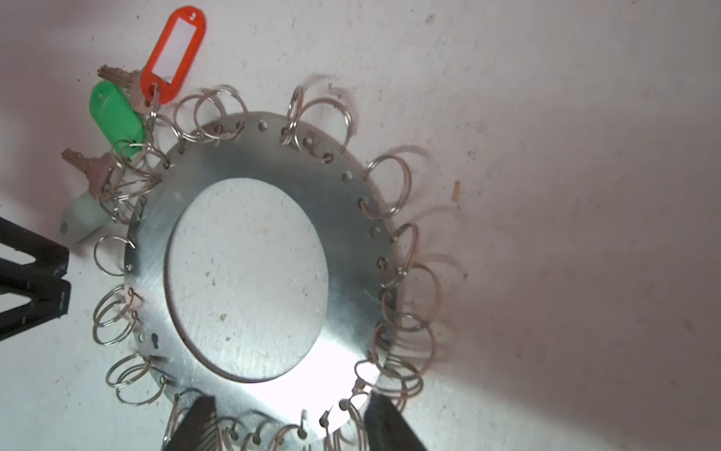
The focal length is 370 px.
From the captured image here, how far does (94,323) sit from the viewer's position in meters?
0.184

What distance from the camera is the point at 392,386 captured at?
14.9cm

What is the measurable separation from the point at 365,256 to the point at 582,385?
7.7 cm

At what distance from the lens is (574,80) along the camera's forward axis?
0.441 feet

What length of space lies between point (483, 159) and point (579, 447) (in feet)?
0.300

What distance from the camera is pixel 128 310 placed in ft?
0.587

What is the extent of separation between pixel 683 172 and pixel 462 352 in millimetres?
83

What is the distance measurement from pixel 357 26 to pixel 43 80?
0.661 feet

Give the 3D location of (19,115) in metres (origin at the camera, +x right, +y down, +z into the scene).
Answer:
(-0.222, -0.067, 0.198)

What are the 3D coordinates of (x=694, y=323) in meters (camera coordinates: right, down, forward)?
(0.094, 0.026, 0.130)

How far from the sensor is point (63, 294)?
5.71 inches

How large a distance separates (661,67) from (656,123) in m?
0.016

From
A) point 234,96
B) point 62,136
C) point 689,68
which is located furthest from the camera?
point 62,136

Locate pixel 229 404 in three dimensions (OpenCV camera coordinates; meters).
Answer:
(-0.061, 0.078, 0.165)

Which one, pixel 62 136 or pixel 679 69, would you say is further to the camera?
pixel 62 136

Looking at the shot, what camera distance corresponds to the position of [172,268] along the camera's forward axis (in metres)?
0.172

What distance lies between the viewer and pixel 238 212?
16.3 centimetres

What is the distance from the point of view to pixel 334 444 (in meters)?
0.155

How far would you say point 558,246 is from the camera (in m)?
0.137

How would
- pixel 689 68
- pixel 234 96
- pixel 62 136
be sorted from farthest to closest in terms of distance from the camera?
pixel 62 136 > pixel 234 96 > pixel 689 68

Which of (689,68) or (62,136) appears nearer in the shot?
(689,68)

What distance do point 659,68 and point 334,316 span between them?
130mm

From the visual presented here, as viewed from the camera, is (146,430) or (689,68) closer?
(689,68)
